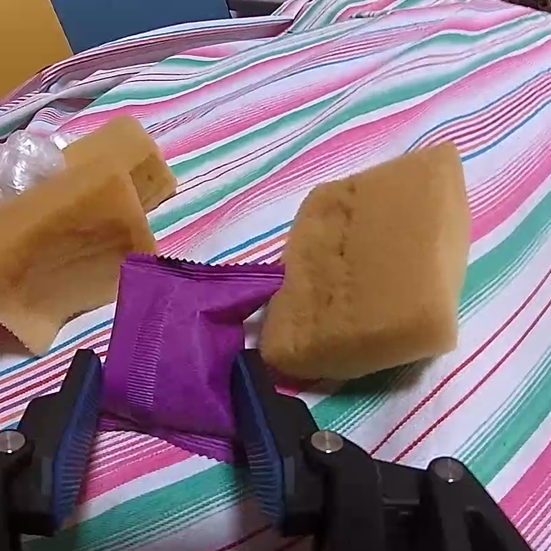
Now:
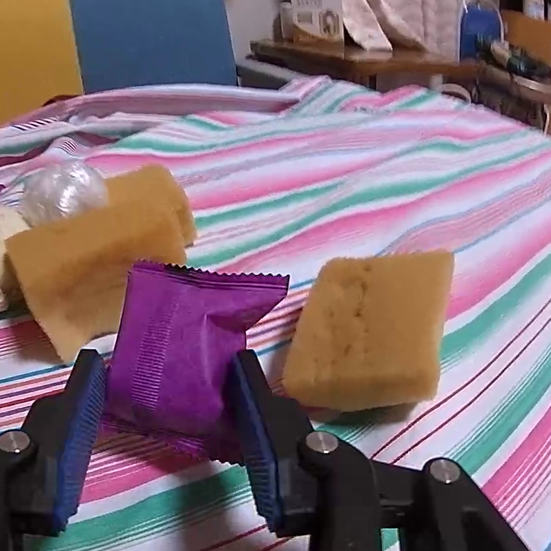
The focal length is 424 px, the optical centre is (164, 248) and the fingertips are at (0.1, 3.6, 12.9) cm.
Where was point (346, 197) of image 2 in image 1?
[344, 110]
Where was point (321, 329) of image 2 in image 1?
[299, 278]
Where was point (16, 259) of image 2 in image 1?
out of view
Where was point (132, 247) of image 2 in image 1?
[76, 215]
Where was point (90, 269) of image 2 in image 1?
[36, 248]
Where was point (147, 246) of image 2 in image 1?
[93, 211]
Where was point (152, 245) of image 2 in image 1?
[98, 209]
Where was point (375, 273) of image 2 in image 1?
[360, 193]
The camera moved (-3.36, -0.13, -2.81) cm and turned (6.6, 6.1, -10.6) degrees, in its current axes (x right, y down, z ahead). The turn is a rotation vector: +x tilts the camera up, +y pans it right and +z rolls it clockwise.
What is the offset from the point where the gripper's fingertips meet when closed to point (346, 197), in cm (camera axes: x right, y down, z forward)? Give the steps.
Match in image 1: (344, 110)
Lens distortion: too large to triangulate
Estimated depth ≈ 28.6 cm
Right of the camera ≈ 13.1 cm
Down from the camera ≈ -3.7 cm
From the fingertips = (right, down, depth) - fingertips = (13.1, -3.7, 28.6) - (0.1, 3.6, 12.9) = (13.0, -7.3, 15.7) cm
Between the fingers? no
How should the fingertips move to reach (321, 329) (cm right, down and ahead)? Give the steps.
Match in image 1: (299, 278)
Lens distortion: small
With the camera's turn undone = (299, 278) rotated by (-6.6, -6.1, 10.6) degrees = (241, 346)
Parallax in x = 241 - 321 = -80 px
Pixels from centre = 241 - 164 = 77 px
Depth = (focal length * move right - pixels from centre * move ahead) / parallax = (424 * (-3.36) - 77 * (-2.81)) / (-80) = (-1424.64 - (-216.37)) / (-80) = -1208.27 / (-80) = 15.1 cm
Right of the camera ≈ 5.9 cm
Down from the camera ≈ 3.0 cm
From the fingertips = (right, down, depth) - fingertips = (5.9, 3.0, 15.1) - (0.1, 3.6, 12.9) = (5.8, -0.6, 2.2) cm
Between the fingers? no
